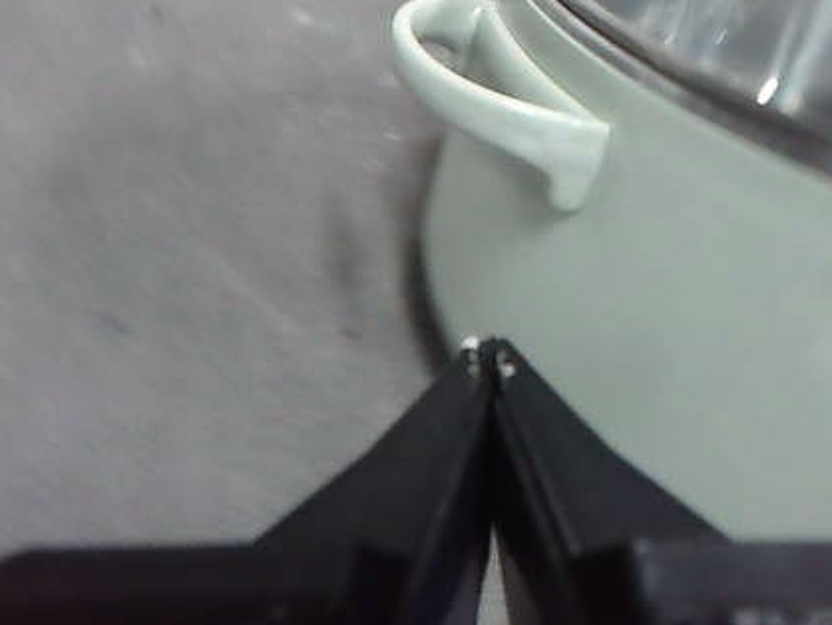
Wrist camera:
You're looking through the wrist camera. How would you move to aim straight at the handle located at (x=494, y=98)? 0.1 centimetres right, then 2.1 centimetres up
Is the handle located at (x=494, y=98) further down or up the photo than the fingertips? up
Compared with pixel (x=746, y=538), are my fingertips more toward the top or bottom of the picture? top
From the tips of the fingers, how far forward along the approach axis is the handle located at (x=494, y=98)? 7.9 centimetres
